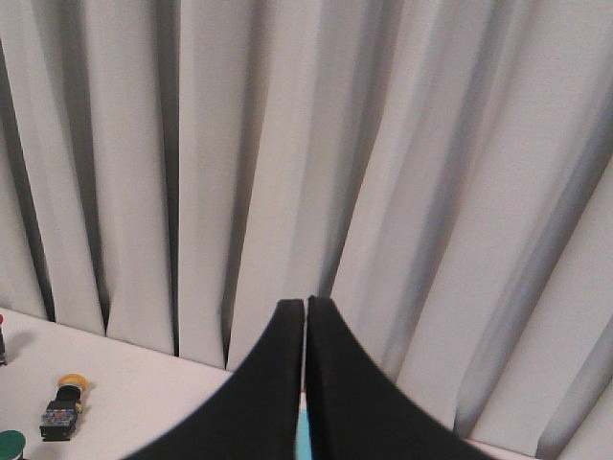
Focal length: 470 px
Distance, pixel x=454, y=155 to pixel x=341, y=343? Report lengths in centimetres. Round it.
Around 46 centimetres.
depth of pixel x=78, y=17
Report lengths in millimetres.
544 millimetres or so.
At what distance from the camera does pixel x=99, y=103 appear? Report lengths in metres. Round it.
Pixel x=99, y=103 sits about 0.54 metres away.
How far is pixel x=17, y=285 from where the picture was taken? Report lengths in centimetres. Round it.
74 centimetres, roughly.
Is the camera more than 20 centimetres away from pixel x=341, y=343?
no
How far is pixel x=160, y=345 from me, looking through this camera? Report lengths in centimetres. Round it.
That's 74 centimetres.
